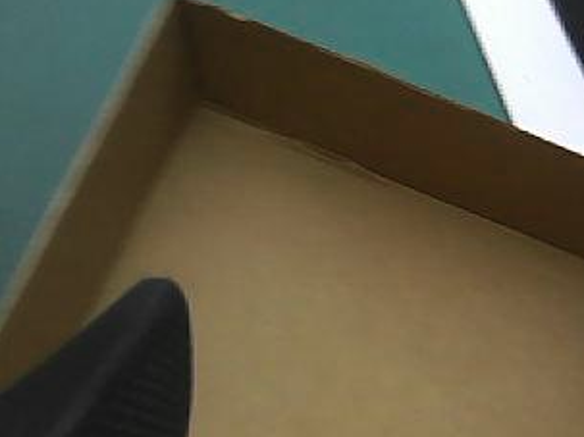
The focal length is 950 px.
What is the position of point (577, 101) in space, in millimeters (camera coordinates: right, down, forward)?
(157, -64, 509)

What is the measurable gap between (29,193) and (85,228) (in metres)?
0.10

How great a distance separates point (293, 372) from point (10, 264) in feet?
0.47

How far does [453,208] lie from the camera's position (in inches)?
18.63

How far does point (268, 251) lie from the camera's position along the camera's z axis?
463 millimetres

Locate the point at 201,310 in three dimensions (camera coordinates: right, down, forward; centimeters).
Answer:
(-4.1, 4.2, 45.3)

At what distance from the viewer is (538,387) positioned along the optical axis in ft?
1.47

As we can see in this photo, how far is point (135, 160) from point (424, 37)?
182 mm

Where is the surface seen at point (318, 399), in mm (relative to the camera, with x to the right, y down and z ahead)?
(13, 80, 443)

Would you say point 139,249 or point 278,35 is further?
point 139,249

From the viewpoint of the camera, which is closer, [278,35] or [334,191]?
[278,35]

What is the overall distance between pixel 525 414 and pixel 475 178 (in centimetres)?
11.1

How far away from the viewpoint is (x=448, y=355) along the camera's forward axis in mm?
451

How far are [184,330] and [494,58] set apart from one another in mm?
424

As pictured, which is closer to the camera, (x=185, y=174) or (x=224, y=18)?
(x=224, y=18)

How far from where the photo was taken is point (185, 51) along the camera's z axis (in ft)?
1.41

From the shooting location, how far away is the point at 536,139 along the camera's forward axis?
14.77 inches

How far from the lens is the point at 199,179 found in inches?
18.64

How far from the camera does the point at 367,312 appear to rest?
0.46 m

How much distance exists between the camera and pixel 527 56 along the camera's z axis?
0.52 metres

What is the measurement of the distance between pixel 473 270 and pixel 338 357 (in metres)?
0.08
